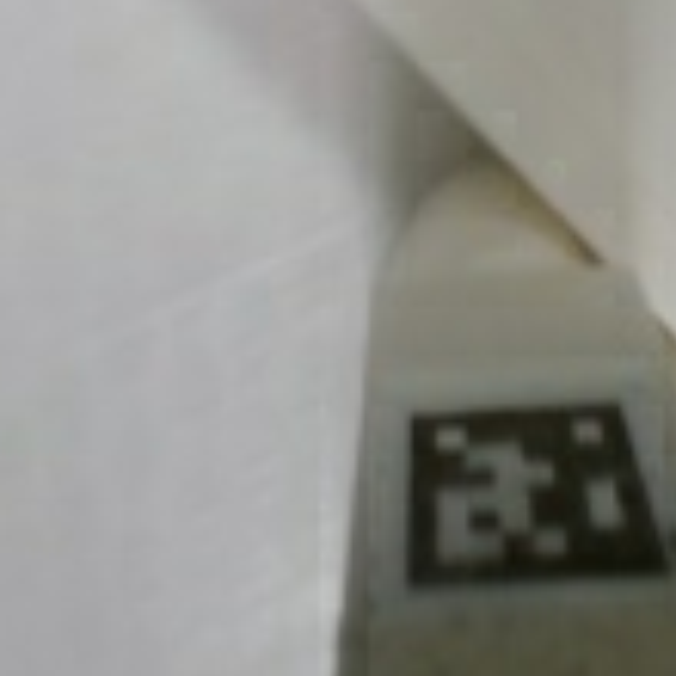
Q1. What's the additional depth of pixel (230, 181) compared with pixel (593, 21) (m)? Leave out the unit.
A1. 0.033

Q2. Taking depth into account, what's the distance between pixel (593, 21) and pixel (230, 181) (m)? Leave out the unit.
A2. 0.056

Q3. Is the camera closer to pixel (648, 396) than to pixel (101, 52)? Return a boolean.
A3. true

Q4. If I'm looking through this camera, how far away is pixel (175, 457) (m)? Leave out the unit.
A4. 0.149

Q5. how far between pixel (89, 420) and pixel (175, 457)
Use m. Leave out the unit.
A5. 0.012

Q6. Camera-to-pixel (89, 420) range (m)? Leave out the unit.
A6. 0.149

